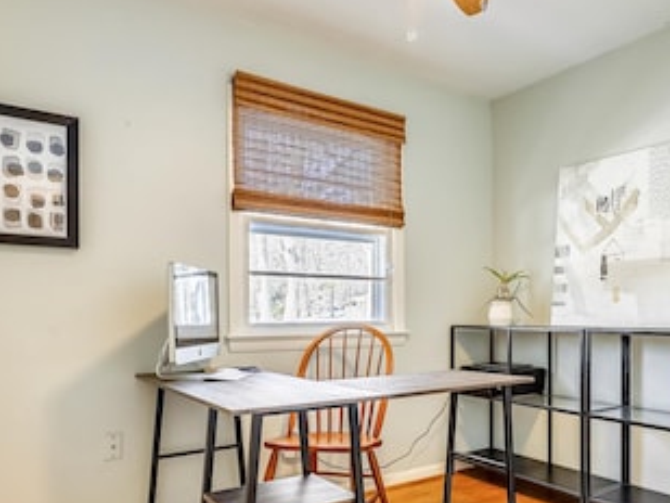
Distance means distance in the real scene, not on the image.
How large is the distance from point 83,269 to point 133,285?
0.20m

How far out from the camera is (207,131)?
9.82 ft

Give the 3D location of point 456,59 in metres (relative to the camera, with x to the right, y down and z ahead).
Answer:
(0.70, -1.05, 3.38)

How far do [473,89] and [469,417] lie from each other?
2.06 metres

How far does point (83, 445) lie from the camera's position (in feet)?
8.56

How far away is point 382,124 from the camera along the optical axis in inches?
136

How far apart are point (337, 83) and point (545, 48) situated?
1124 millimetres

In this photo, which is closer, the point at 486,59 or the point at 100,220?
the point at 100,220

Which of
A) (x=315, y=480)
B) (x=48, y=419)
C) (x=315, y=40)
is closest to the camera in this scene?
(x=315, y=480)

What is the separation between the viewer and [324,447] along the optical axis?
2566 millimetres

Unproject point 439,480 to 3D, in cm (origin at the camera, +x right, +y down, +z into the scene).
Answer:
(63, 136, 339)

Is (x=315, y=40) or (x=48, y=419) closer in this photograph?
(x=48, y=419)

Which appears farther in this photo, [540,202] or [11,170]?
[540,202]

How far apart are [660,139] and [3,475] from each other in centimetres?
324

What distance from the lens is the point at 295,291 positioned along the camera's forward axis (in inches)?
127

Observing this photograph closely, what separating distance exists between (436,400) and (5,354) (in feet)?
7.27

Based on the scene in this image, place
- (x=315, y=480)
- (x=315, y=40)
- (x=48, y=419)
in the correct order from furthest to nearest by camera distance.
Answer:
(x=315, y=40)
(x=48, y=419)
(x=315, y=480)

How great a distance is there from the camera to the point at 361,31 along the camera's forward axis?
315 cm

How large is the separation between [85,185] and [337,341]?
1.35 metres

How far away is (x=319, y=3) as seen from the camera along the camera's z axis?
9.52 feet

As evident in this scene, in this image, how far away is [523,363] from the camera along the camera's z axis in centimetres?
348

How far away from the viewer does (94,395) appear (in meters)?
2.64

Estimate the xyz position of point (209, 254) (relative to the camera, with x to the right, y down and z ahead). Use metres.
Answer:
(-0.56, 0.03, 2.95)
